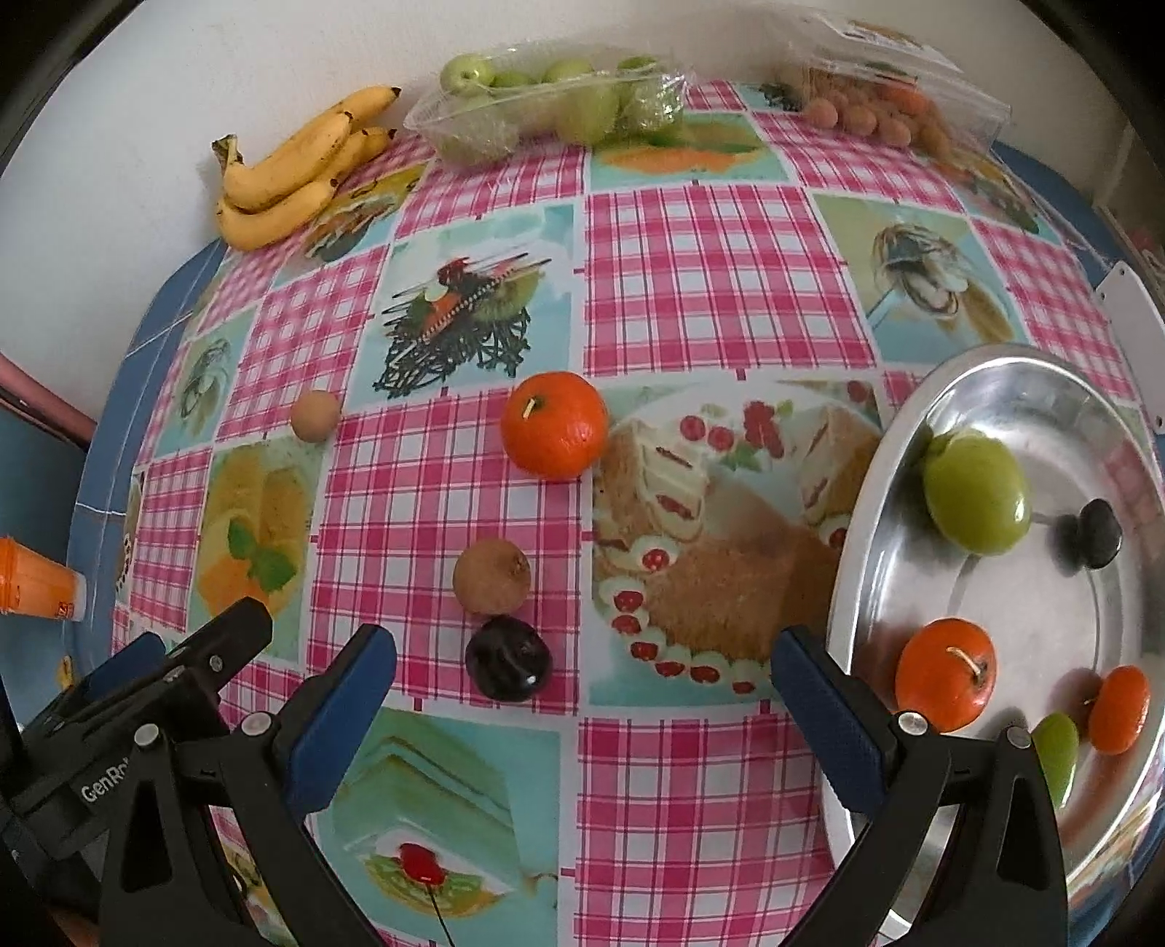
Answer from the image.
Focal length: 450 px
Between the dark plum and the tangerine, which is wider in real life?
tangerine
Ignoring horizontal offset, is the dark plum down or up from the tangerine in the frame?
down
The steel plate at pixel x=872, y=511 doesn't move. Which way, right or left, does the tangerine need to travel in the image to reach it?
right
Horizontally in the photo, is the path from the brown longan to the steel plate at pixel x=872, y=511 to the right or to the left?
right
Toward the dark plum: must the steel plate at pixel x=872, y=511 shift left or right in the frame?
left
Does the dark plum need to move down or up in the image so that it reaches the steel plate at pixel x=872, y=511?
up
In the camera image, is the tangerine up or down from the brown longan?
up
